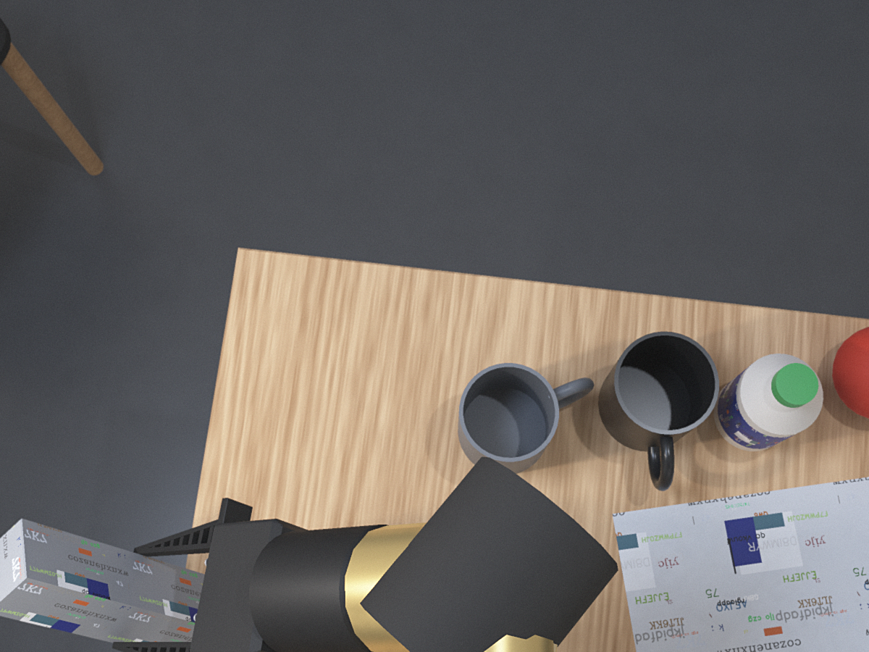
Q: Estimate depth: the mug at [658, 398].
A: roughly 98.1 centimetres
Q: The bottle at [768, 403] is how far from the mug at [658, 398]?
A: roughly 12.4 centimetres
Q: Does point [100, 645] sit beyond the 100 centimetres mark from the camera?
A: yes
Q: depth of the bottle at [768, 403]
A: roughly 87.2 centimetres
Q: what is distance between point [61, 624] and point [758, 392]
A: roughly 50.6 centimetres
